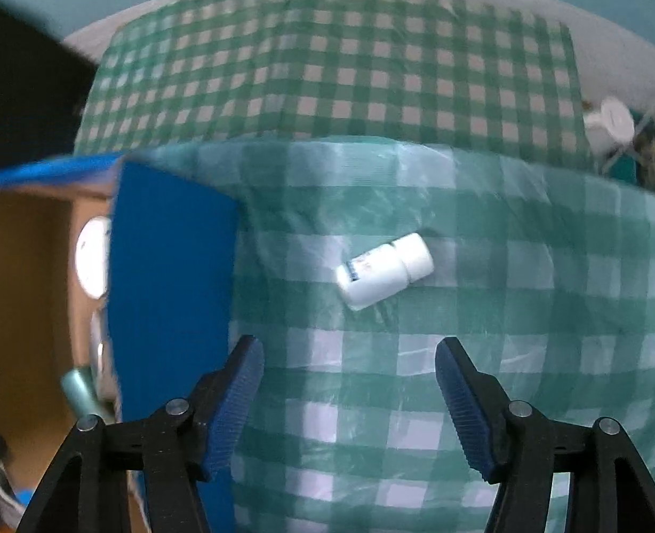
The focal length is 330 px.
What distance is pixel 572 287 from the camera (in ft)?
0.565

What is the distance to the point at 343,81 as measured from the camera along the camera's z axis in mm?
518

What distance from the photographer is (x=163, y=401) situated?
5.28 inches

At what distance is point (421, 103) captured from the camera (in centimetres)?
50.5

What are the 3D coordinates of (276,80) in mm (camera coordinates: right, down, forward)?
(-97, -332, 521)

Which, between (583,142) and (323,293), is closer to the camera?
(323,293)

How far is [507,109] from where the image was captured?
0.477 m

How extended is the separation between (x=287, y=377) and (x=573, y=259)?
0.670 feet

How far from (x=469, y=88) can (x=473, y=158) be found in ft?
1.412

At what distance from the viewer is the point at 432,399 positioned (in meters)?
0.191

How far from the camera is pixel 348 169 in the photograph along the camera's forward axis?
7.59 inches

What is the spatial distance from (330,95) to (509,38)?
0.381m

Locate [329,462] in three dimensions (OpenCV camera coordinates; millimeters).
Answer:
(0, 139, 204)

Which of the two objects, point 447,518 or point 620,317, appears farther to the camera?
point 447,518

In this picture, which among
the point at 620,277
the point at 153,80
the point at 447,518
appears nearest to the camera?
the point at 620,277

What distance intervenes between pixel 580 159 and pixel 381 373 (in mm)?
551

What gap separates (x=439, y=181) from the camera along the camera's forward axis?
18.5 centimetres

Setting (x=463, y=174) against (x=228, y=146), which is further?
(x=228, y=146)

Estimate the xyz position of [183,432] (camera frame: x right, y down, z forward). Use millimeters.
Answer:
(-37, 42, 70)

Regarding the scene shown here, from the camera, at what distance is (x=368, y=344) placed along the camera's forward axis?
0.645 ft

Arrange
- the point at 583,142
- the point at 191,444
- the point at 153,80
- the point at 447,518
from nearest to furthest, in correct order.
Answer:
the point at 191,444 < the point at 447,518 < the point at 583,142 < the point at 153,80

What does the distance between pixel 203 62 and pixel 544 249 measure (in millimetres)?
718

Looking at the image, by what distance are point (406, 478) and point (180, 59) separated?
0.833 meters
